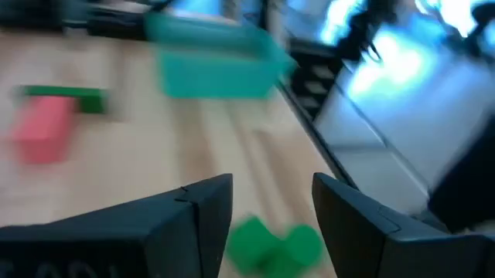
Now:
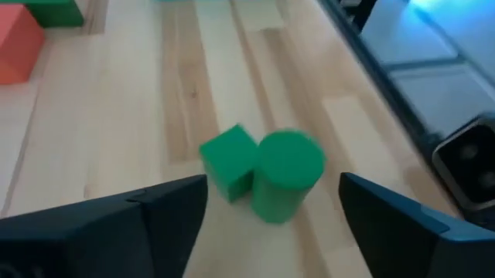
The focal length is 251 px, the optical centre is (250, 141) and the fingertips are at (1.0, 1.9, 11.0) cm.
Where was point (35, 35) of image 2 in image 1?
[70, 121]
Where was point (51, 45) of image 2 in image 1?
[81, 130]
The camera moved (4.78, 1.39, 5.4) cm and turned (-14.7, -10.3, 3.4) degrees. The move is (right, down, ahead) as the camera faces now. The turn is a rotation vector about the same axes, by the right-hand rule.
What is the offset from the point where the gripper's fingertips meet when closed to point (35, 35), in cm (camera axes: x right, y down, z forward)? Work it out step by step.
Same point in image 1: (70, 121)
Lens distortion: small
Without the rotation = (70, 121) rotated by (14.7, 10.3, -3.4) degrees = (122, 68)
Shift in x = 122 - 35 = 87 px
Pixels from centre = 122 - 250 = -128 px
Depth = (focal length · move right - pixels from centre · move ahead) / shift = (251 · 4.78 - (-128) · 5.4) / 87 = (1199.78 - (-691.2)) / 87 = 1890.98 / 87 = 21.7 cm
Right of the camera ≈ -18.8 cm
Down from the camera ≈ -9.3 cm
Offset = (right, down, depth) - fingertips = (-18.8, -9.3, 21.7) - (1.0, 1.9, 11.0) = (-19.8, -11.2, 10.7) cm
Between the fingers? no
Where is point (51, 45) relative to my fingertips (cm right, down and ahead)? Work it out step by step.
Same point in image 1: (81, 130)
Lens distortion: small
Without the rotation = (81, 130) rotated by (14.7, 10.3, -3.4) degrees = (133, 76)
Shift in x = 133 - 51 = 82 px
Pixels from centre = 133 - 250 = -117 px
Depth = (focal length · move right - pixels from centre · move ahead) / shift = (251 · 4.78 - (-117) · 5.4) / 82 = (1199.78 - (-631.8)) / 82 = 1831.58 / 82 = 22.3 cm
Right of the camera ≈ -17.9 cm
Down from the camera ≈ -8.6 cm
Offset = (right, down, depth) - fingertips = (-17.9, -8.6, 22.3) - (1.0, 1.9, 11.0) = (-18.9, -10.5, 11.3) cm
Between the fingers? no
